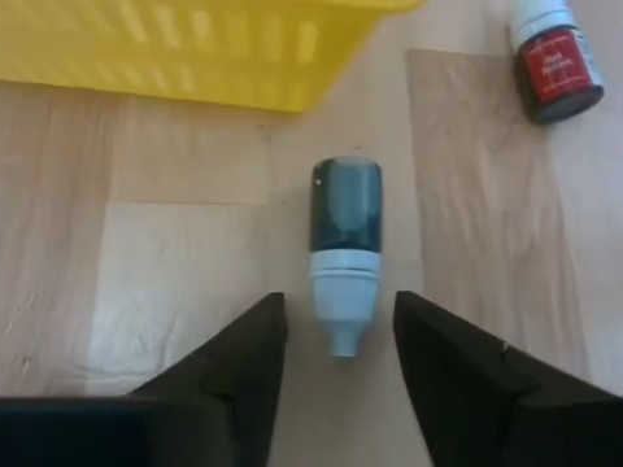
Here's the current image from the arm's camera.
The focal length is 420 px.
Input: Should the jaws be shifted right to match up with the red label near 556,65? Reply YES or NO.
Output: YES.
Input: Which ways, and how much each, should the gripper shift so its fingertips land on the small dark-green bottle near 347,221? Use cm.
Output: 0.0 cm to the right, 2.4 cm up and 0.2 cm forward.
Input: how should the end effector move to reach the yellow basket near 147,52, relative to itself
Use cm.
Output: 4.6 cm to the left, 6.2 cm up and 0.7 cm forward.
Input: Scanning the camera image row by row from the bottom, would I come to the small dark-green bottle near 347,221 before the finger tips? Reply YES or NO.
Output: NO.
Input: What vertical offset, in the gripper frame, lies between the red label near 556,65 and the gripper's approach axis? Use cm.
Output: 6.1 cm up.
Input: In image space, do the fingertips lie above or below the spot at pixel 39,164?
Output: Below.
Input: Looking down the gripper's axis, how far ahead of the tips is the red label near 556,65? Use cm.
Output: 3.7 cm.
